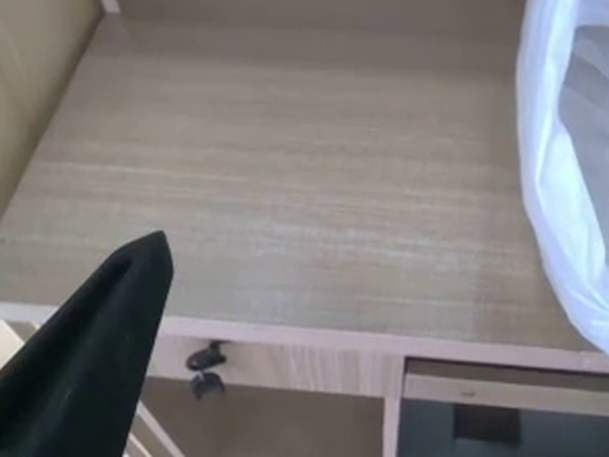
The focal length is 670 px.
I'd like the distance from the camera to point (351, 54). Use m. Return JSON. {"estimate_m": 0.610}
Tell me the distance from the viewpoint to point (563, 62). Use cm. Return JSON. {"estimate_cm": 41.5}
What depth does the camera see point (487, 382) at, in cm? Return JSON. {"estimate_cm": 50.7}
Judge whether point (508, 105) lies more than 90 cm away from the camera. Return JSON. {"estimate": false}
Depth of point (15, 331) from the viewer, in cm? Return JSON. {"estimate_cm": 59.6}
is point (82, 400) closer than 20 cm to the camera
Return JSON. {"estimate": true}
